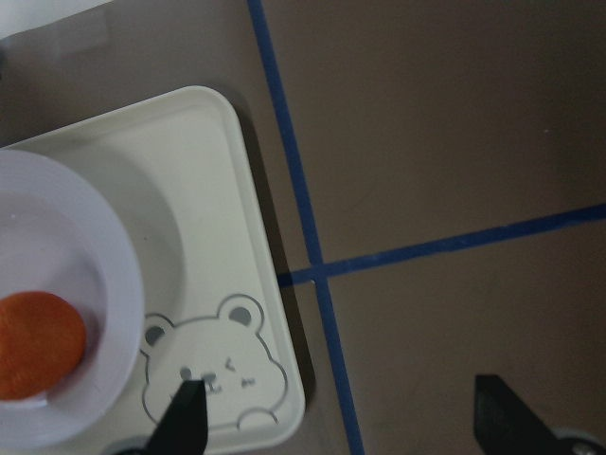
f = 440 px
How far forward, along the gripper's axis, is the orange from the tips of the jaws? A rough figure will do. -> Around 5 in forward.
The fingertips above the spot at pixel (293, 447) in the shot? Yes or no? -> Yes.
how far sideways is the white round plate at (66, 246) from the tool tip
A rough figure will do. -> 8 in to the left or so.
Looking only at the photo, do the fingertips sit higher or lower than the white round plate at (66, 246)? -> The fingertips are lower in the photo.
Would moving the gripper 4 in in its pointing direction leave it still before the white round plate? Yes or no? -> Yes.
